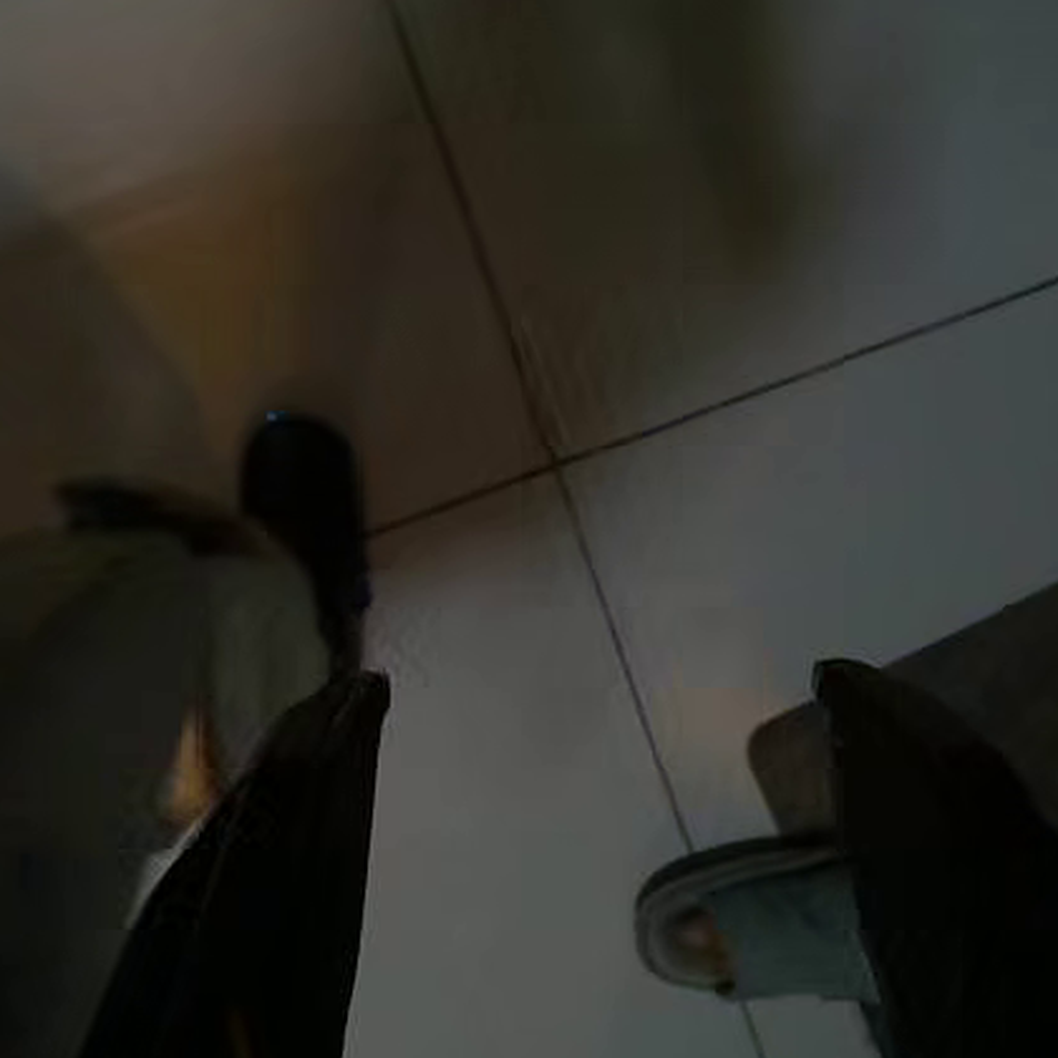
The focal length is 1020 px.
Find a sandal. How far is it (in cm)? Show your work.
Position in the image: (762, 920)
Edges: (755, 840), (755, 1001)
Size in pixels = 1001 − 840 = 161 px
Real size ≈ 10.7 cm
Distance from the camera = focal length × real size / size in pixels = 1020 × 10.7 / 161 = 67.8 cm
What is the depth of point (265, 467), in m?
0.599
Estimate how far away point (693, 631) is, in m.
0.663
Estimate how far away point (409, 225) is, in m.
0.591
